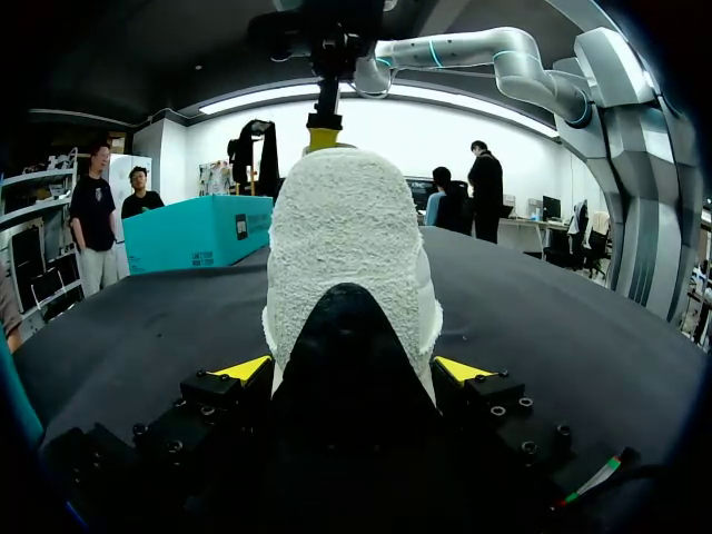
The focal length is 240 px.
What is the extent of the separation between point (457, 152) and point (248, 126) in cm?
284.0

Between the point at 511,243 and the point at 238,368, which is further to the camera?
the point at 511,243

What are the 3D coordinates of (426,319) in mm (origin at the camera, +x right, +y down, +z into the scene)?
(28, 18, 87)

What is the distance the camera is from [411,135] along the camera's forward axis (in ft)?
9.421

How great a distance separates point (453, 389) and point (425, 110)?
3779 mm

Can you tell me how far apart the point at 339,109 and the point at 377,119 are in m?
0.559

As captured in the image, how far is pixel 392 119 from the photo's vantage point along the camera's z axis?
9.214 feet

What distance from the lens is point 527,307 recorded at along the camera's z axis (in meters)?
0.203

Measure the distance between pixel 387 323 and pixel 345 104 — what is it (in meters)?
3.598

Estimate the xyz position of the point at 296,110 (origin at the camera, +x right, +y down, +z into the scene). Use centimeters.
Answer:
(-83.4, -233.5, 272.8)

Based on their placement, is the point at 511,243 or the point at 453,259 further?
the point at 511,243

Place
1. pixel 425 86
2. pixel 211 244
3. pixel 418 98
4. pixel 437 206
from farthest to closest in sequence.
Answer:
pixel 418 98
pixel 425 86
pixel 437 206
pixel 211 244

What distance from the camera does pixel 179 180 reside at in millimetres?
2722

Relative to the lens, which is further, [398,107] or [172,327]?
[398,107]

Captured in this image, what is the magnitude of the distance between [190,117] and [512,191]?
18.067 ft

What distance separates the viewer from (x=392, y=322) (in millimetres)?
80

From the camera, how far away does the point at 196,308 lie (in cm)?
22.3

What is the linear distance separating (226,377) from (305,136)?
11.302ft

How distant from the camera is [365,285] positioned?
8.0 cm

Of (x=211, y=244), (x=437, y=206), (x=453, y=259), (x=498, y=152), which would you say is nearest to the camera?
(x=211, y=244)

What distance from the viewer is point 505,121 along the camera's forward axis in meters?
2.754

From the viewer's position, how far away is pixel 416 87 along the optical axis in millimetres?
2269

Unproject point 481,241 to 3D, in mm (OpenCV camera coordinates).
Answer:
(370, -90, 613)
